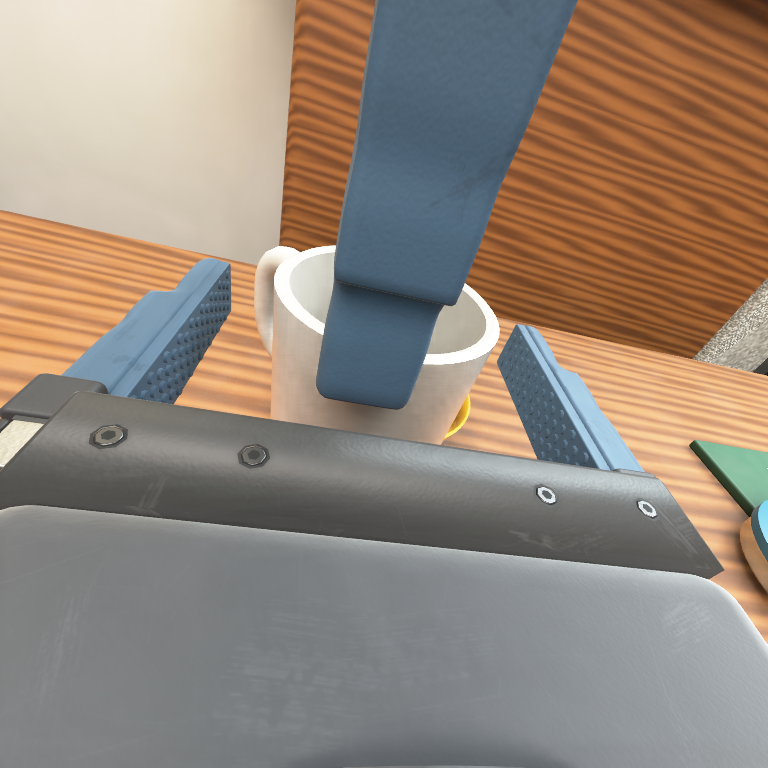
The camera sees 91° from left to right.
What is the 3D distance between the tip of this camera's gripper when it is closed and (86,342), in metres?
0.331

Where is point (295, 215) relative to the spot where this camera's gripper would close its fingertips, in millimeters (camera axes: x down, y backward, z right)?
(-247, -465, -141)

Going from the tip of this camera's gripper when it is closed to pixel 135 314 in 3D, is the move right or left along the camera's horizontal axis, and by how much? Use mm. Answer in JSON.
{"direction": "left", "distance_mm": 62}

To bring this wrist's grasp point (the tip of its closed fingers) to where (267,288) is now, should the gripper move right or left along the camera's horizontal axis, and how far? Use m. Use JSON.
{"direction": "left", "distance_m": 0.045}

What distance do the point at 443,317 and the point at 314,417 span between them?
6.3 cm

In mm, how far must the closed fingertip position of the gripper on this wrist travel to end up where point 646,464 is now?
399

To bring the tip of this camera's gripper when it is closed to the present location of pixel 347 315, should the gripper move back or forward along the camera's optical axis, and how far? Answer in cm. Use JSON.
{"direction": "back", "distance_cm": 8.2}

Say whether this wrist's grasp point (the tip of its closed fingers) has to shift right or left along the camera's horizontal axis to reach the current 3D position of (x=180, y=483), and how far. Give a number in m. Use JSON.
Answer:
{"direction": "left", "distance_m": 0.025}

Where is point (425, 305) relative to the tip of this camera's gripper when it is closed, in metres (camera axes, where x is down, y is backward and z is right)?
(0.013, 0.084, 0.010)

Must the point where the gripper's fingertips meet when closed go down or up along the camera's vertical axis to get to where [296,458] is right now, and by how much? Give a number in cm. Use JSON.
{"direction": "down", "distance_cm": 3.9}

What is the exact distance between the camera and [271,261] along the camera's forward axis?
0.467ft

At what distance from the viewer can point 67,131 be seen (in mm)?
726

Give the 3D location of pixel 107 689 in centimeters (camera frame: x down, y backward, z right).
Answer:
(2.8, -3.5, -2.5)

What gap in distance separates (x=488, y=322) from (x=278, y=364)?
0.208 ft

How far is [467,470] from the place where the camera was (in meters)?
0.067

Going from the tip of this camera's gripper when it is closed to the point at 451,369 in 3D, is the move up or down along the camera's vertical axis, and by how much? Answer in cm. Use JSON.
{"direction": "down", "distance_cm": 2.3}

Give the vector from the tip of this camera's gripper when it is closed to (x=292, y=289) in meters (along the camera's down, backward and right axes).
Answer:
(-0.002, 0.034, -0.025)

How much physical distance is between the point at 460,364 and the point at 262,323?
0.102 m

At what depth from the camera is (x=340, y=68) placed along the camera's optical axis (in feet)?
1.640

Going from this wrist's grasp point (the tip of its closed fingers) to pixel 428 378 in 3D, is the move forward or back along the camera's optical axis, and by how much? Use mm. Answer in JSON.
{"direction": "back", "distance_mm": 57}
